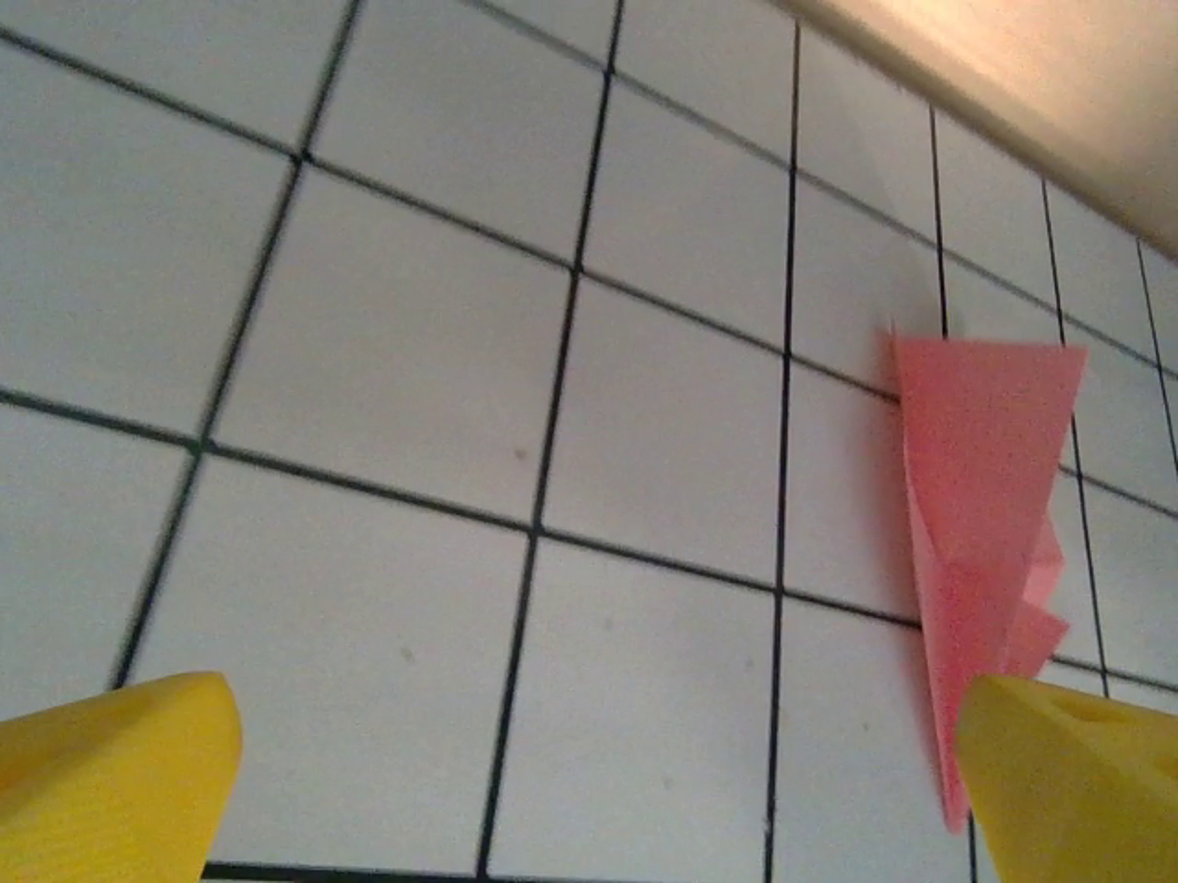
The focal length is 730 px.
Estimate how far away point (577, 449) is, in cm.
24.9
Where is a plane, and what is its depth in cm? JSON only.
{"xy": [987, 516], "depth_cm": 30.4}
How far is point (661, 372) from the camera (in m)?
0.275
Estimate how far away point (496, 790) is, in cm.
20.6
